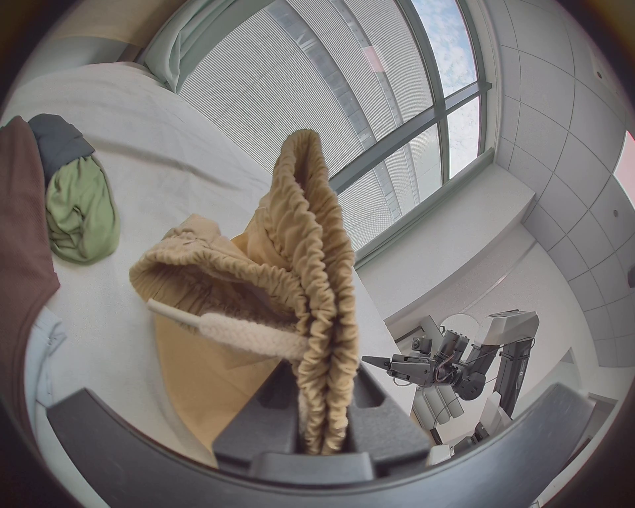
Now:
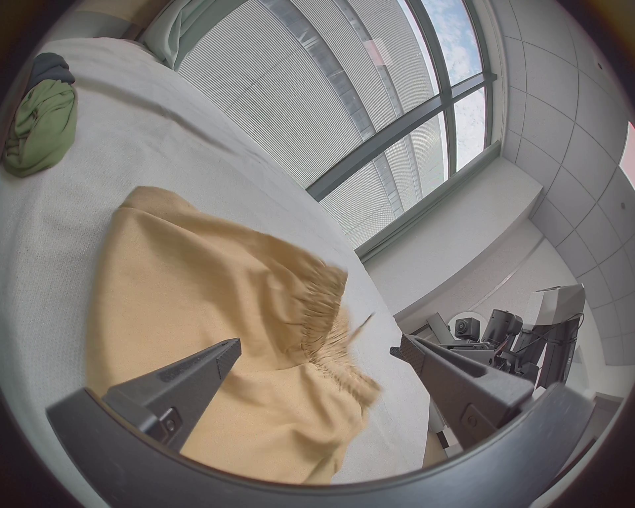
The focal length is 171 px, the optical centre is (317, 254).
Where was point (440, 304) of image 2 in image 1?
[432, 307]
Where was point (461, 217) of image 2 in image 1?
[454, 223]
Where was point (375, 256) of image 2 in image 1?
[371, 260]
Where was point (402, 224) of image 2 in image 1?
[397, 230]
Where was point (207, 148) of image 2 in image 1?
[220, 194]
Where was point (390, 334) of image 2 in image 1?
[379, 339]
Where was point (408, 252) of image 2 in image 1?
[402, 257]
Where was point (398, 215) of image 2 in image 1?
[395, 219]
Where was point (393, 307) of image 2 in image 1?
[385, 312]
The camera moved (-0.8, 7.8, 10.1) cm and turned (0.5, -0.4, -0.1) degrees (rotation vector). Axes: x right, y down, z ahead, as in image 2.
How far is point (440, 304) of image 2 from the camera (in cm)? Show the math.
Match in image 1: (432, 307)
Lens distortion: too large to triangulate
Depth ≈ 203.5 cm
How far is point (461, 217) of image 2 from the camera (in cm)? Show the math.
Match in image 1: (454, 223)
Lens distortion: too large to triangulate
Depth ≈ 160.5 cm
